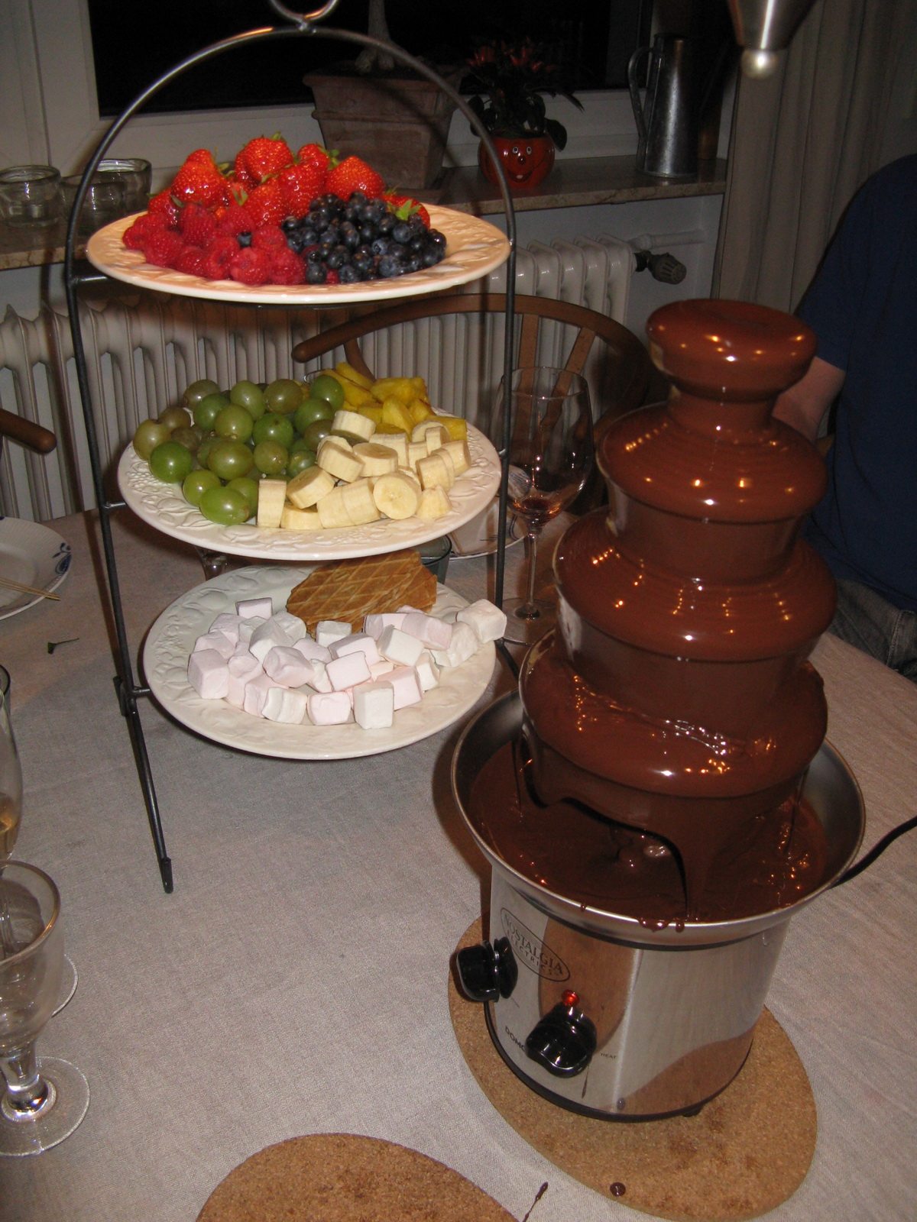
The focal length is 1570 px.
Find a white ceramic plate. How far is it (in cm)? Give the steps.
Pixel: (449, 274)
Opposite edges: (101, 270), (504, 260)
Apparent span = sqrt((504 - 101)^2 + (270 - 260)^2) = 403 px
Actual span ≈ 23.6 cm
Depth = focal length * actual span / apparent span = 1570 * 23.6 / 403 = 91.9 cm
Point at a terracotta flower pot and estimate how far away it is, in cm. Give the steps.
Pixel: (519, 159)
Opposite edges: (478, 163), (553, 156)
Apparent span = sqrt((553 - 478)^2 + (163 - 156)^2) = 75 px
Actual span ≈ 9.9 cm
Depth = focal length * actual span / apparent span = 1570 * 9.9 / 75 = 207.2 cm
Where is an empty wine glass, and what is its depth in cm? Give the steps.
Pixel: (543, 470)
Opposite edges: (526, 644), (550, 368)
Apparent span = sqrt((550 - 526)^2 + (644 - 368)^2) = 277 px
Actual span ≈ 20.9 cm
Depth = focal length * actual span / apparent span = 1570 * 20.9 / 277 = 118.5 cm
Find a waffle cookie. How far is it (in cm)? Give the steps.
Pixel: (362, 588)
Opposite edges: (286, 602), (434, 576)
Apparent span = sqrt((434 - 286)^2 + (602 - 576)^2) = 150 px
Actual span ≈ 10.6 cm
Depth = focal length * actual span / apparent span = 1570 * 10.6 / 150 = 110.9 cm
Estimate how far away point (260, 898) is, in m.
0.96
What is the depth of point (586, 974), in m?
0.80
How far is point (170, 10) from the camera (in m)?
1.99
